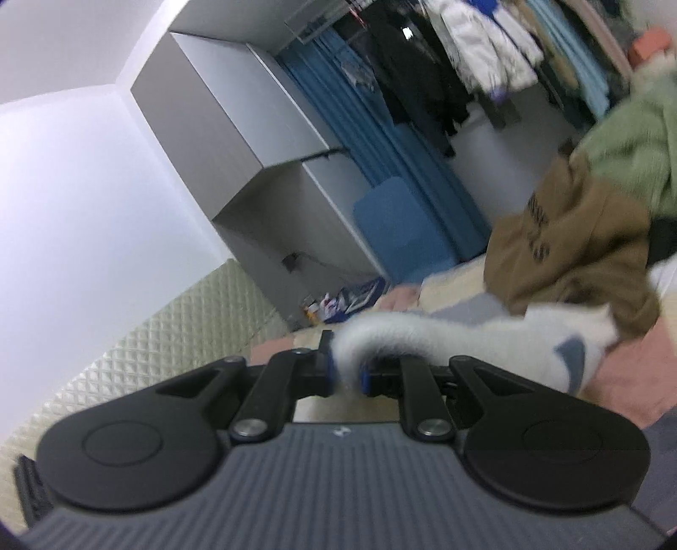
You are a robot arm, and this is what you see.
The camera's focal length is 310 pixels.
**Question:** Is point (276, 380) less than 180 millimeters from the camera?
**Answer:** yep

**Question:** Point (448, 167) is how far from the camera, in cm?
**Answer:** Estimated at 226.6 centimeters.

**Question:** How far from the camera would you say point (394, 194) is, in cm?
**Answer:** Maybe 164.8 centimeters.

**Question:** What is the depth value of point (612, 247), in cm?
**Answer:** Estimated at 40.8 centimeters.

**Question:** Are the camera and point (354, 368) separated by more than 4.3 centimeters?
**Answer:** yep

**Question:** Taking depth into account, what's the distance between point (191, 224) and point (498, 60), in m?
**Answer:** 1.748 meters or so.

